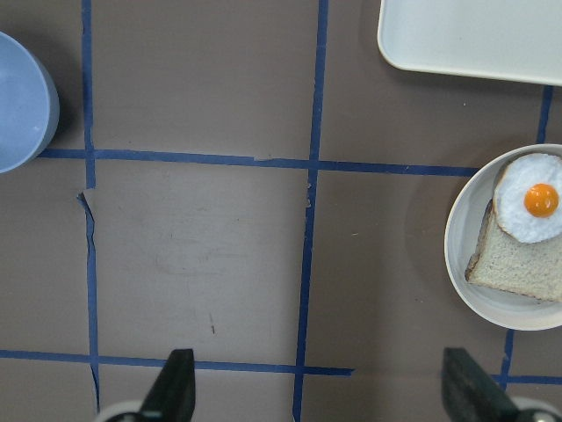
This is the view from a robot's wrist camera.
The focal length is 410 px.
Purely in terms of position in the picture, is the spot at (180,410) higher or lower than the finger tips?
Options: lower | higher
lower
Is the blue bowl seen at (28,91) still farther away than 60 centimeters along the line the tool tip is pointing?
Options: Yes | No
No
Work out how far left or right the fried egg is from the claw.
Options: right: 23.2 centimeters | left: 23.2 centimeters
right: 23.2 centimeters
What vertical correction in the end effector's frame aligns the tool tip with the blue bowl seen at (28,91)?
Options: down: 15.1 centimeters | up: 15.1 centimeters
up: 15.1 centimeters
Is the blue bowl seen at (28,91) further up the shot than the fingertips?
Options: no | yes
yes
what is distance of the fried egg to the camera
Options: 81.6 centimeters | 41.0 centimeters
41.0 centimeters
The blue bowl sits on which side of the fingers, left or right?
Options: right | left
left
